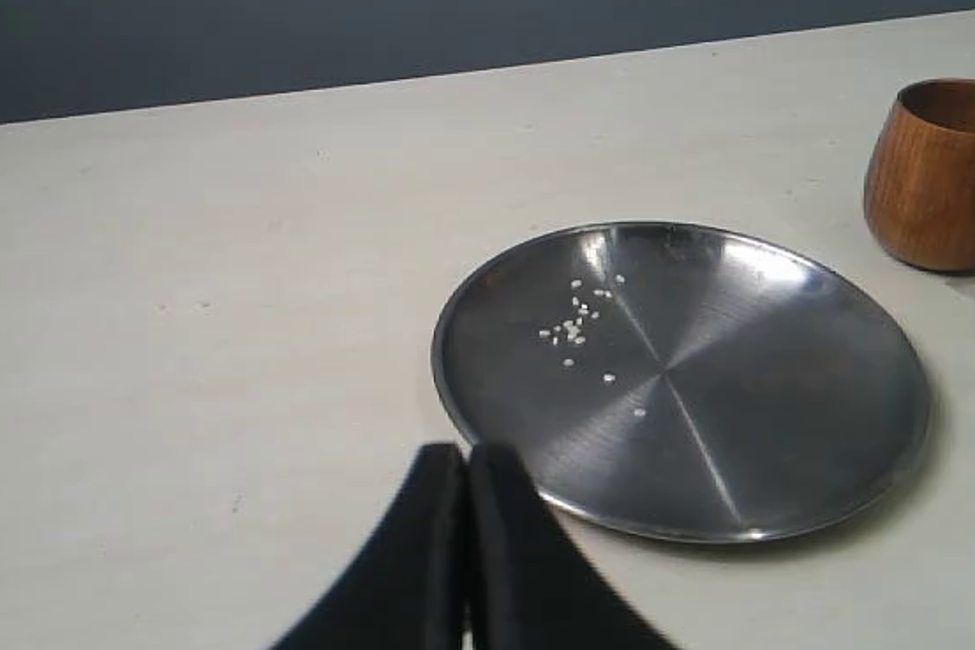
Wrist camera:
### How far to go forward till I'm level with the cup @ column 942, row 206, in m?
Estimated 0.286 m.

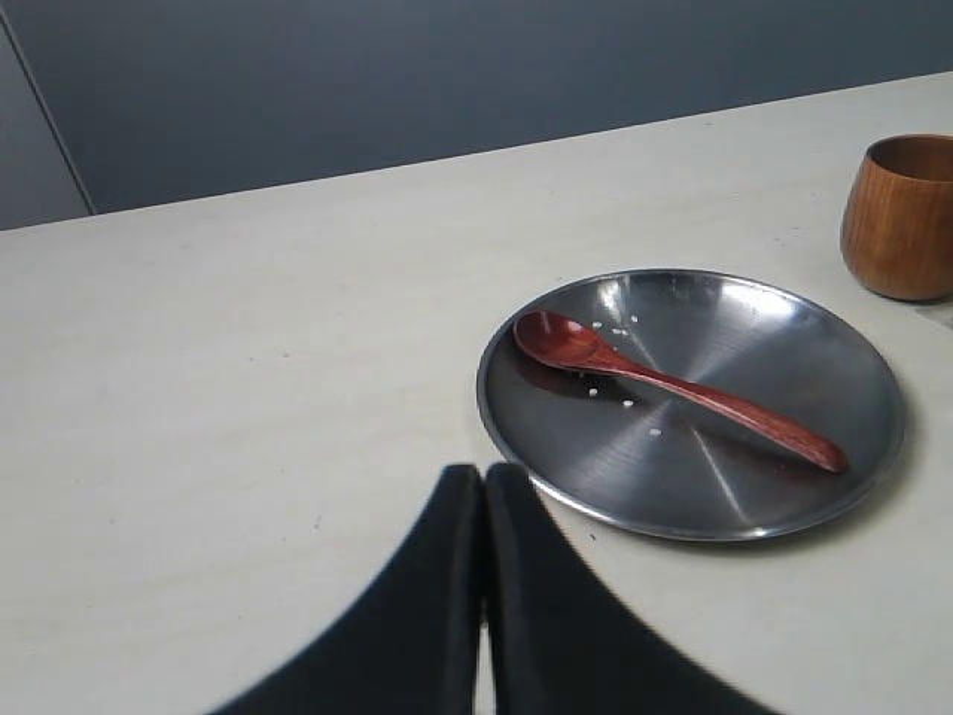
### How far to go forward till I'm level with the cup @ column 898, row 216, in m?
Estimated 0.286 m.

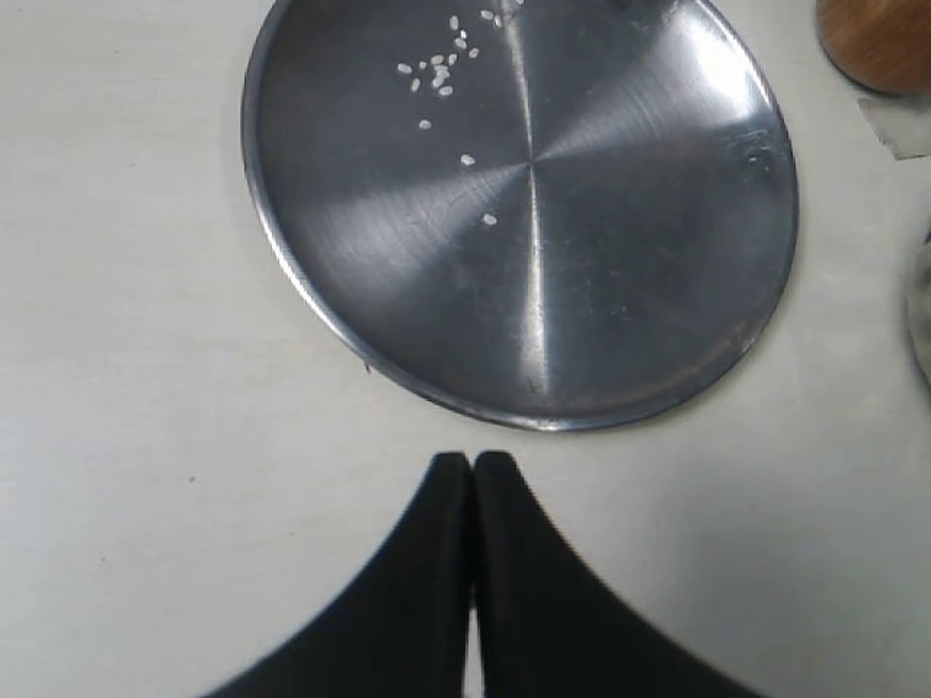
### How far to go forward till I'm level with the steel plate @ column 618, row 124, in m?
Estimated 0.181 m.

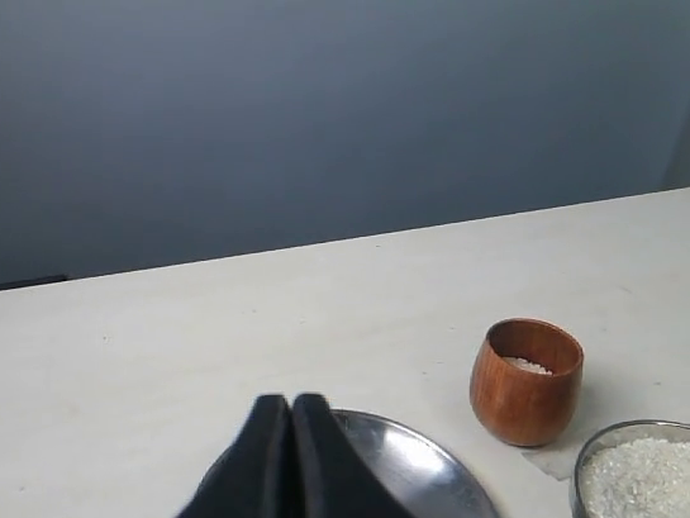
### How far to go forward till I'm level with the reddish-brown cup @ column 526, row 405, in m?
Estimated 0.279 m.

